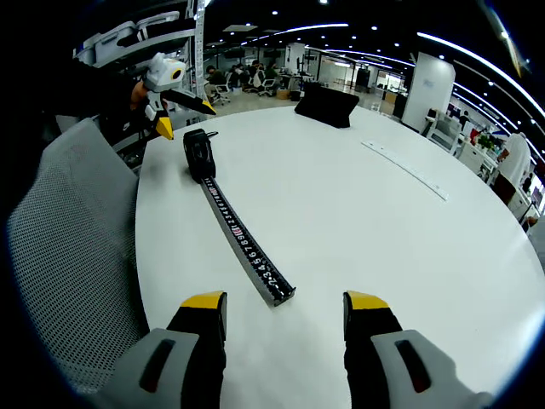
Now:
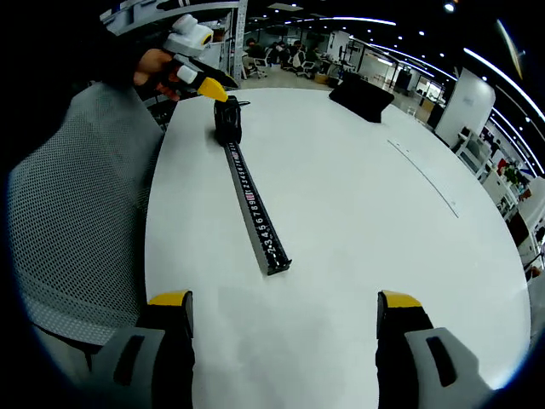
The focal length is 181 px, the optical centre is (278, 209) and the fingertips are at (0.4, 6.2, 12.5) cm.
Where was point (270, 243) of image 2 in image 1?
[269, 275]
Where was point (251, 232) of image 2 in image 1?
[247, 267]
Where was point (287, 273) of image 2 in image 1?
[293, 300]
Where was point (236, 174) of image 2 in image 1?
[218, 210]
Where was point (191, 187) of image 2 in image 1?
[175, 231]
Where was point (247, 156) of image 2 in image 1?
[225, 190]
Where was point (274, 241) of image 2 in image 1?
[273, 272]
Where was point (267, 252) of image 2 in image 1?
[269, 285]
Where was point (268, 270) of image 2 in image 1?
[275, 301]
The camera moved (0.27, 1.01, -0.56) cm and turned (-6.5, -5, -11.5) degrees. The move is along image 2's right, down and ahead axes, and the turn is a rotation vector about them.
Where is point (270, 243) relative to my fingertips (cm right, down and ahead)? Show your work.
In image 1: (269, 275)
Lens distortion: small
With the camera's turn undone = (269, 275) rotated by (6.5, 5, 11.5) degrees = (274, 251)
Parallax in y = 251 - 243 = 8 px, too small to triangulate
Depth by eye ≈ 19.0 cm
Right of the camera = (x - centre x) * depth / focal length = (270 - 278) * 19.0 / 181 = -0.8 cm
Down from the camera = (y - centre y) * depth / focal length = (243 - 209) * 19.0 / 181 = 3.6 cm
From the fingertips = (right, down, depth) - fingertips = (-0.8, 3.6, 19.0) - (0.4, 6.2, 12.5) = (-1.2, -2.6, 6.5) cm
Between the fingers? no
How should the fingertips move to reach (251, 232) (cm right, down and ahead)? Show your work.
In image 1: (247, 267)
Lens distortion: small
With the camera's turn undone = (247, 267) rotated by (6.5, 5, 11.5) degrees = (255, 239)
Parallax in y = 239 - 232 = 7 px, too small to triangulate
Depth by eye ≈ 20.5 cm
Right of the camera = (x - centre x) * depth / focal length = (251 - 278) * 20.5 / 181 = -3.1 cm
Down from the camera = (y - centre y) * depth / focal length = (232 - 209) * 20.5 / 181 = 2.6 cm
From the fingertips = (right, down, depth) - fingertips = (-3.1, 2.6, 20.5) - (0.4, 6.2, 12.5) = (-3.5, -3.6, 8.0) cm
Between the fingers? no
